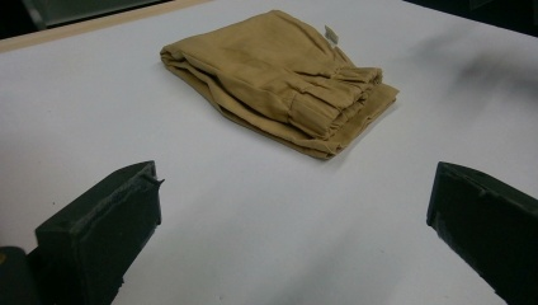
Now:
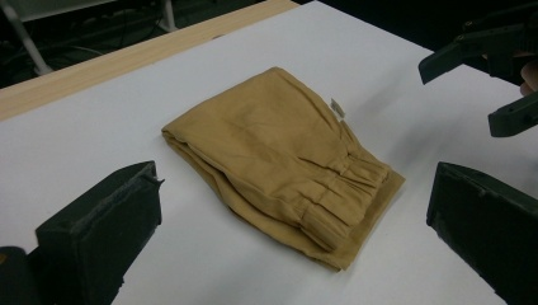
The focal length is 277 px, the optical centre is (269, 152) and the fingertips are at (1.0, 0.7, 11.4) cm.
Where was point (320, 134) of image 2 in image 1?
[313, 57]
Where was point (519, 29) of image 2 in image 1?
out of view
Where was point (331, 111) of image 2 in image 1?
[325, 39]
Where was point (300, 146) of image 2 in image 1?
[292, 62]
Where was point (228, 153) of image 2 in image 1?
[221, 61]
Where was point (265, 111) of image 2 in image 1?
[261, 42]
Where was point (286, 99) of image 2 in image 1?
[281, 33]
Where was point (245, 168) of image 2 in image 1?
[236, 69]
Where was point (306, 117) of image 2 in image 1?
[300, 46]
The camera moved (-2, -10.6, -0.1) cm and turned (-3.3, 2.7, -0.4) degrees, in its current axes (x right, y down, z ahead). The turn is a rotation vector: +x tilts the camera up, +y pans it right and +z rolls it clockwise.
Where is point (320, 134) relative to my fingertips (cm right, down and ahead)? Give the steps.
Same point in image 1: (313, 57)
Lens distortion: small
Corrected for the turn = (313, 57) rotated by (3.3, -2.7, 0.4) degrees = (301, 40)
Disparity in y = 40 - 134 = -94 px
Pixels from centre = 40 - 152 = -112 px
Depth = (focal length * move down - pixels from centre * move ahead) / disparity = (277 * (-10.6) - (-112) * (-0.1)) / (-94) = (-2936.2 - 11.2) / (-94) = -2947.4 / (-94) = 31.4 cm
Right of the camera = (x - centre x) * depth / focal length = (320 - 269) * 31.4 / 277 = 5.8 cm
Down from the camera = (y - centre y) * depth / focal length = (134 - 152) * 31.4 / 277 = -2.0 cm
Offset = (right, down, depth) - fingertips = (5.8, -2.0, 31.4) - (1.0, 0.7, 11.4) = (4.8, -2.7, 20.0) cm
If I closed now, would that point be between the fingertips? no
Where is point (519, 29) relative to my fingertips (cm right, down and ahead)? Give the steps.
Same point in image 1: out of view, so can't triangulate
Depth: about 22.8 cm
Right of the camera: about 20.8 cm
Down from the camera: about -10.2 cm
Offset = (right, down, depth) - fingertips = (20.8, -10.2, 22.8) - (1.0, 0.7, 11.4) = (19.8, -10.9, 11.4) cm
If I closed now, would that point be between the fingertips? no
